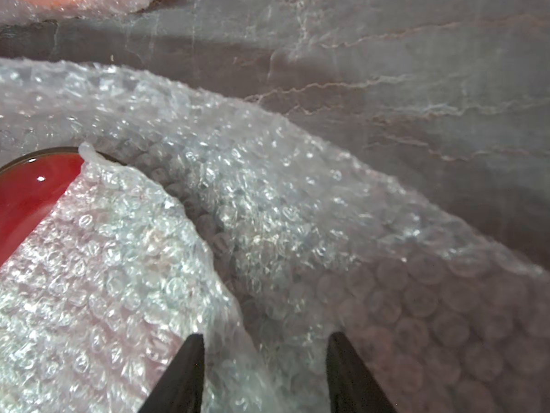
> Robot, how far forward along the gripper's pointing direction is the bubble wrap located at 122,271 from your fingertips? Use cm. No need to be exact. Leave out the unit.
3
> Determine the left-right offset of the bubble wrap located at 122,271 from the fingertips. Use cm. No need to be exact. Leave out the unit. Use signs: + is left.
5
